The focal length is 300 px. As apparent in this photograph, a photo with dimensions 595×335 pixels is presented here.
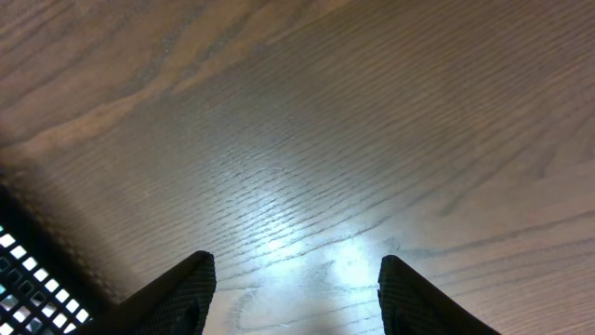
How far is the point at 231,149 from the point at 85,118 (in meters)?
0.110

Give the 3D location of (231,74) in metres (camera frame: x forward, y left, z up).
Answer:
(0.212, 0.044, 0.064)

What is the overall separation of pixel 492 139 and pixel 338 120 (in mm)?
116

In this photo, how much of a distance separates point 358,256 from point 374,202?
0.174 feet

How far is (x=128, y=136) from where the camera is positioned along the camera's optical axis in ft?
0.748

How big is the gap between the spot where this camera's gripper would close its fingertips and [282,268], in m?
0.182

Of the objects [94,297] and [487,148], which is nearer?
[487,148]

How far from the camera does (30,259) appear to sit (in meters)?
0.240

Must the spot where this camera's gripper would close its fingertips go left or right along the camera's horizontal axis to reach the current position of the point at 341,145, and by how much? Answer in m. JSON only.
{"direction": "right", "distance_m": 0.036}

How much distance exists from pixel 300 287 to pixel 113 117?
0.686 feet

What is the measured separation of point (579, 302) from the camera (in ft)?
0.904

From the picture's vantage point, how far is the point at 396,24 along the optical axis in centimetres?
19.9

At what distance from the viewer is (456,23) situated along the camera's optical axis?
19.8 cm

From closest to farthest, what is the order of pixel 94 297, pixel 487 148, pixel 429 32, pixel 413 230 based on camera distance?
pixel 429 32
pixel 487 148
pixel 413 230
pixel 94 297

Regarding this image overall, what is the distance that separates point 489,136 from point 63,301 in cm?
36.6

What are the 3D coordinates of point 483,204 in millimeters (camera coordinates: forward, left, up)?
(242, -153, -31)

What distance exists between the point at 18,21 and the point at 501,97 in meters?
0.338

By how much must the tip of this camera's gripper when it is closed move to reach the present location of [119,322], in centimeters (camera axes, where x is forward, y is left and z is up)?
(-3.9, 3.3, 0.6)

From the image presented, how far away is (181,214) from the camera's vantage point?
0.250 metres

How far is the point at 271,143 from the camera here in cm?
22.8

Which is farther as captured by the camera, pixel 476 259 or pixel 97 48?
pixel 476 259

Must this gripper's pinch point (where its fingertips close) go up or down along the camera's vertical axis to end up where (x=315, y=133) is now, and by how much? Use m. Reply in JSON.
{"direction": "up", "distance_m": 0.059}

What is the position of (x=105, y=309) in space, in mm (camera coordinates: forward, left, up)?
(280, 177, -134)

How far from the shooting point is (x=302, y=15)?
0.649 ft

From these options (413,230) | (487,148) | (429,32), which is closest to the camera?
(429,32)

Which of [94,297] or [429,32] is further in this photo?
[94,297]

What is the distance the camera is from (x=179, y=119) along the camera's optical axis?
223 millimetres
